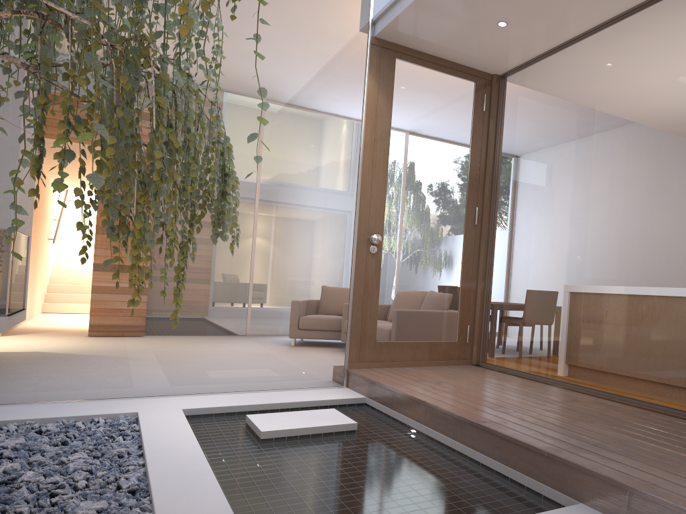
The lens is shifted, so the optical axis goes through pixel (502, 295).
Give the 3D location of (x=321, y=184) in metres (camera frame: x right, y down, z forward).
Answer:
(-1.30, -0.79, 4.00)

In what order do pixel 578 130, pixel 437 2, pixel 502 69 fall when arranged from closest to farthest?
pixel 437 2, pixel 578 130, pixel 502 69

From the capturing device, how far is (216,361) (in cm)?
367

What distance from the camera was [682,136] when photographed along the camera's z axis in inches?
126

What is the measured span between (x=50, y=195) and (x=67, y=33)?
7.88 ft

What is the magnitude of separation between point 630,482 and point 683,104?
7.26 feet

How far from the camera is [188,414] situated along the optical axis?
3.24m

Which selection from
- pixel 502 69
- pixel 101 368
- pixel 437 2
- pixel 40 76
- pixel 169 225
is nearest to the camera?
pixel 169 225

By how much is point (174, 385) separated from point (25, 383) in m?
0.72

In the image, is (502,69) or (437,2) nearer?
(437,2)

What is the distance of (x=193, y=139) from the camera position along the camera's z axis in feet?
5.64

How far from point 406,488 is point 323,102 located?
2898 millimetres

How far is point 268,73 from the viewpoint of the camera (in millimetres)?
3772

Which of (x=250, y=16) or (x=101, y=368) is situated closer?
(x=101, y=368)

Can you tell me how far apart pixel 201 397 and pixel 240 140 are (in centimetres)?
167

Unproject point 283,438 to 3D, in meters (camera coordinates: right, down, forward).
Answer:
(-1.11, 0.73, 2.89)

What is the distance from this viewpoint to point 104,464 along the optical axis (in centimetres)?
229

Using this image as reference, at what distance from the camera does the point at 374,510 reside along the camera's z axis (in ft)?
6.67

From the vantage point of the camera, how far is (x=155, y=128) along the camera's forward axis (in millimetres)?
1347

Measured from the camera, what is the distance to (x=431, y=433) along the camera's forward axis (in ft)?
10.0

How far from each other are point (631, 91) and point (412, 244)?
1953 mm

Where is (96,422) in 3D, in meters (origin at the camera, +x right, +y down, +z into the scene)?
(-2.13, 0.67, 2.97)

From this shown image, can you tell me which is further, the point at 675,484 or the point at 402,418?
the point at 402,418
